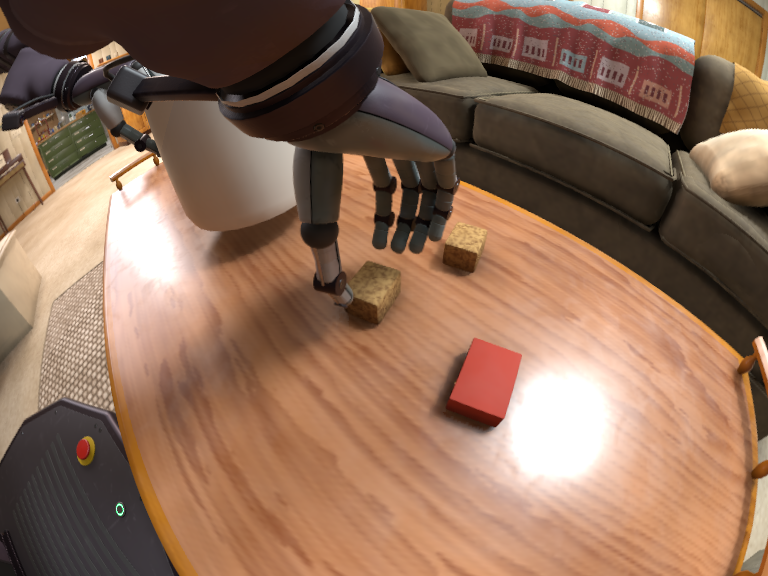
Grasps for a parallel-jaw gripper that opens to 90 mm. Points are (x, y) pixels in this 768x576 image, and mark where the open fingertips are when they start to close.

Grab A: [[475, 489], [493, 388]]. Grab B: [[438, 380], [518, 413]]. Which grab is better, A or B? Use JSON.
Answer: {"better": "B", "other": "finger_hits_object"}

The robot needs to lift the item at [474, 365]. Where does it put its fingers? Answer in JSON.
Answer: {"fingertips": [[444, 370], [521, 398]]}

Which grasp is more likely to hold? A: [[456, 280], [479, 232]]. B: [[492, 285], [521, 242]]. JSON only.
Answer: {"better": "A", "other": "misses"}

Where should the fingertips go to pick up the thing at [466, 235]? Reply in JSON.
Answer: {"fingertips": [[439, 244], [490, 261]]}

